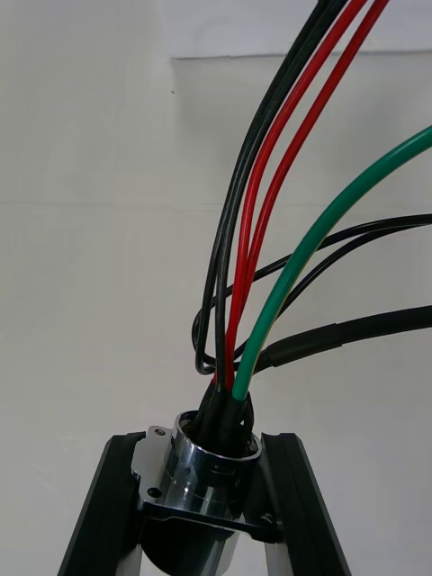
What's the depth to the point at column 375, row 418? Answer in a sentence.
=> The z-distance from the camera to the point at column 375, row 418 is 21.8 centimeters.
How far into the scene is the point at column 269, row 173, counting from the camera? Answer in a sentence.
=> Seen from the camera, the point at column 269, row 173 lies at a depth of 26.2 centimeters.
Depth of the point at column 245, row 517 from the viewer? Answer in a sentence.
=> Looking through the camera, the point at column 245, row 517 is about 8.4 centimeters away.
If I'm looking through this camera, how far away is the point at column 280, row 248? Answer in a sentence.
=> The point at column 280, row 248 has a depth from the camera of 25.1 centimeters.
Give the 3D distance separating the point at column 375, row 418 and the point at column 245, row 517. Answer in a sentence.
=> A straight line from the point at column 375, row 418 to the point at column 245, row 517 would be 16.6 centimeters long.
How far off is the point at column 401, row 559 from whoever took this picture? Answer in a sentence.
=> The range from the camera to the point at column 401, row 559 is 20.0 centimeters.
